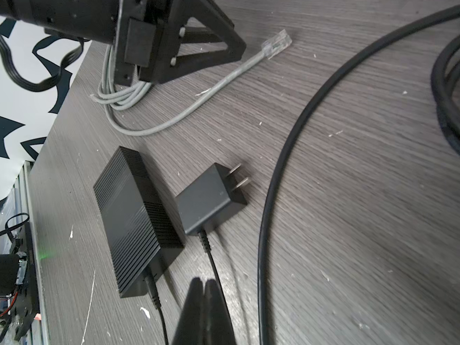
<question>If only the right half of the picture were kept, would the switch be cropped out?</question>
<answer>yes</answer>
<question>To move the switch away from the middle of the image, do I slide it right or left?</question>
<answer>left</answer>
